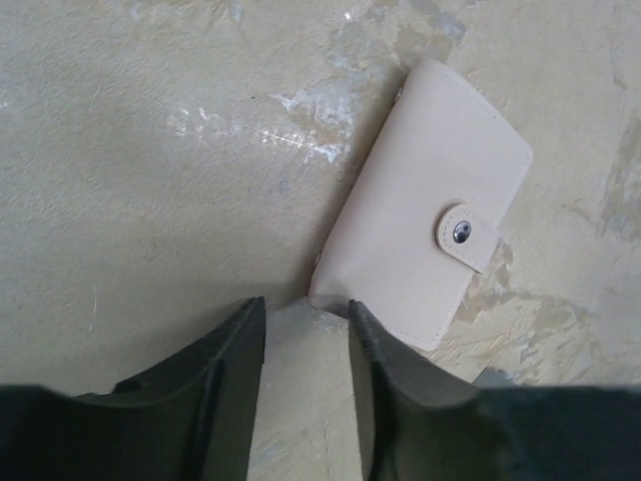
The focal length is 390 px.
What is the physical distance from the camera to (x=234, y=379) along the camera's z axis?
97 millimetres

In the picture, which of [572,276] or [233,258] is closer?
[233,258]

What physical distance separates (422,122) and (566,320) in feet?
0.66

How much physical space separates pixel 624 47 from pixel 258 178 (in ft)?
0.77

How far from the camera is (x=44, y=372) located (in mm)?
121

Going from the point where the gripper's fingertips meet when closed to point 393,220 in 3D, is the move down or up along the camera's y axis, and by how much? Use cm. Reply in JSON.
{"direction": "up", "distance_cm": 3.3}

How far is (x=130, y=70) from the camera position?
0.373 feet

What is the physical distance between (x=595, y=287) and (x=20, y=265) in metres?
0.33

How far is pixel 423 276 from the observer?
16.4 centimetres

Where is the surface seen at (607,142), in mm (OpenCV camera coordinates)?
(175, -63, 240)

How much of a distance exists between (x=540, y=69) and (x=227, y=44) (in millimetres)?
159

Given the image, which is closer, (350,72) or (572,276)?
(350,72)

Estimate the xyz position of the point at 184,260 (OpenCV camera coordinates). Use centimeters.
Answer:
(-4.9, 0.6, 13.4)

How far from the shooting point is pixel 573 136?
222 mm

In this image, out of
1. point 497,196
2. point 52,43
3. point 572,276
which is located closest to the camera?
point 52,43

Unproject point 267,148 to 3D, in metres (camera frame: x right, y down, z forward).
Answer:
(-0.021, -0.034, 0.139)

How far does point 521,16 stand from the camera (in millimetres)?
182

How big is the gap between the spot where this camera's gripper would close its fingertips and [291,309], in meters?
0.01

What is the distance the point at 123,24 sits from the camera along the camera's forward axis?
0.11m

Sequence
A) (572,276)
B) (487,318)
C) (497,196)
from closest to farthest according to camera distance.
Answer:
(497,196), (487,318), (572,276)

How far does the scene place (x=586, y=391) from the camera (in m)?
0.03

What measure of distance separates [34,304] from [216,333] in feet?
0.19

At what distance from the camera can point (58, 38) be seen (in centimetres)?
10.4

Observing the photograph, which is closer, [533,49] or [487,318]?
[533,49]

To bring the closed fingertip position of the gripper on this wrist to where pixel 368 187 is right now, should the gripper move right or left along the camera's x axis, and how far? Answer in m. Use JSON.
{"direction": "right", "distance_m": 0.024}

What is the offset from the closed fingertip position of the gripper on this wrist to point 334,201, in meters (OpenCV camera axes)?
(0.011, -0.041, 0.009)
